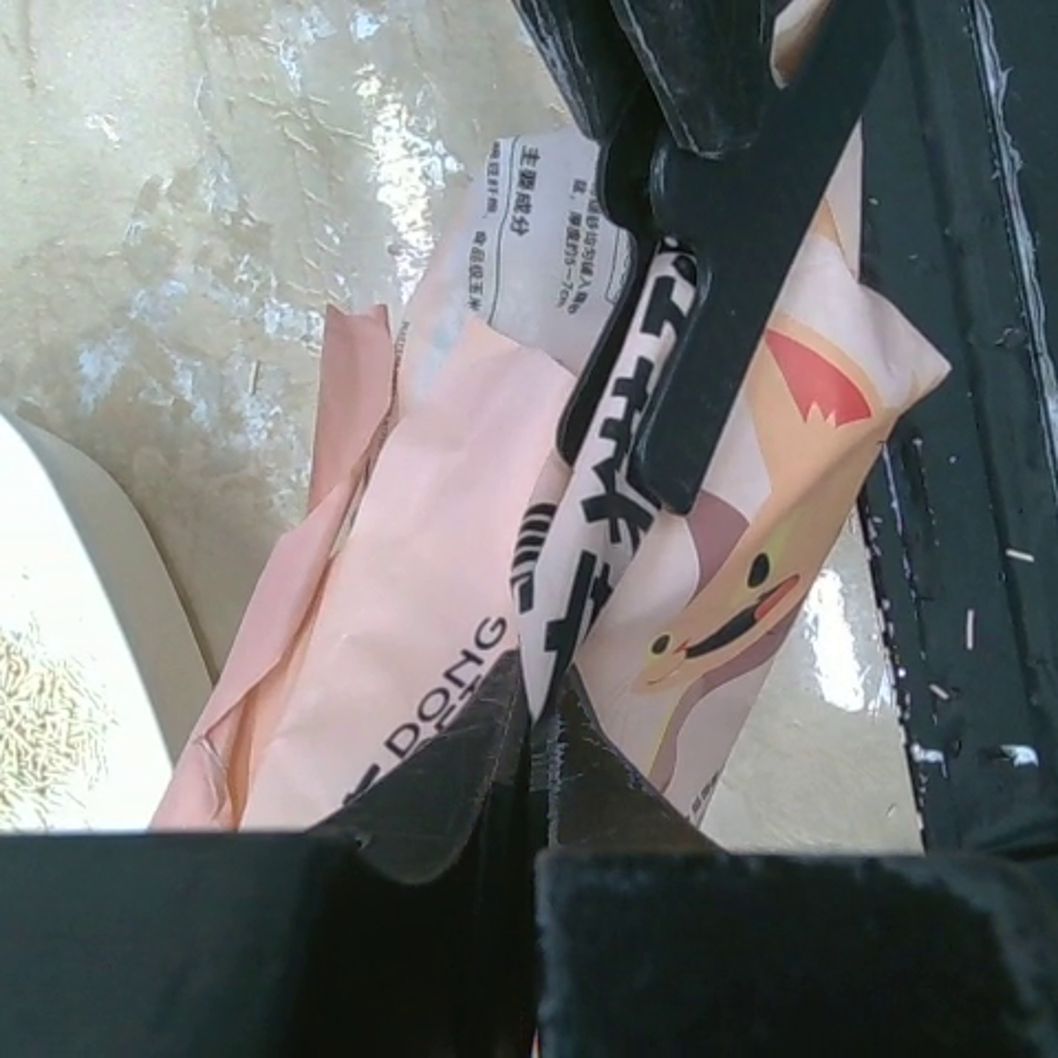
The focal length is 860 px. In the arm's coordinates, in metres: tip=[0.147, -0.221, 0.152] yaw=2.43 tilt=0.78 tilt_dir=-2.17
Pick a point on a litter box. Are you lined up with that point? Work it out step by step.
Litter box: at (36, 644)
Going straight down, the gripper lands at: (602, 583)
Gap right in the picture ≈ -0.195 m
Gap up in the picture ≈ -0.025 m
Picture right, in the arm's axes = (cos(yaw), sin(yaw)) = (cos(2.43), sin(2.43)) = (-0.757, 0.653)
Picture up, in the arm's axes = (-sin(yaw), cos(yaw)) = (-0.653, -0.757)
Move = gap right · picture right + gap up · picture up = -0.195 · (-0.757, 0.653) + (-0.025) · (-0.653, -0.757) = (0.164, -0.108) m
New position = tip + move = (0.147, -0.221) + (0.164, -0.108) = (0.311, -0.329) m
Distance to move = √(0.164² + (-0.108)²) = 0.196 m
Lined up (within 0.02 m)? 0.196 ≥ 0.02, so no
